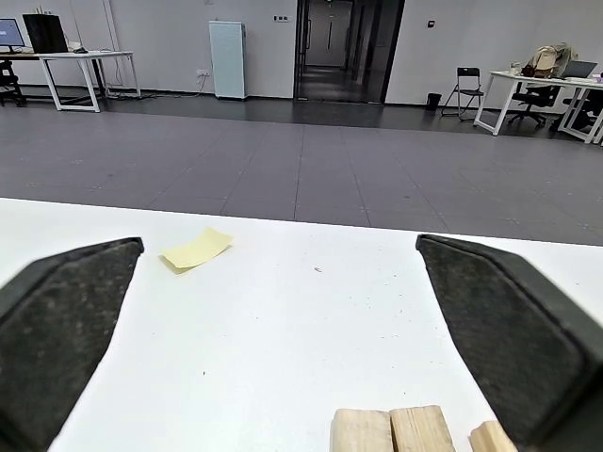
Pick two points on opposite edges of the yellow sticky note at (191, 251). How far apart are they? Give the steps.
True size ≈ 8.2 cm
Edge pixels: (172, 262), (225, 234)
Apparent size = sqrt((225 - 172)^2 + (262 - 234)^2) = 60 px
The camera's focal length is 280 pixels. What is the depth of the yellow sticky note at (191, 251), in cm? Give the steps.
Distance from the camera = focal length * true size / apparent size = 280 * 8.2 / 60 = 38.3 cm
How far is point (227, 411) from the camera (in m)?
0.22
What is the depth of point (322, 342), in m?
0.27
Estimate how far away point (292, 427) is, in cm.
21.0
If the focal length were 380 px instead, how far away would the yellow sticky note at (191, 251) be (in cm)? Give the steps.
Distance from the camera = focal length * true size / apparent size = 380 * 8.2 / 60 = 51.9 cm
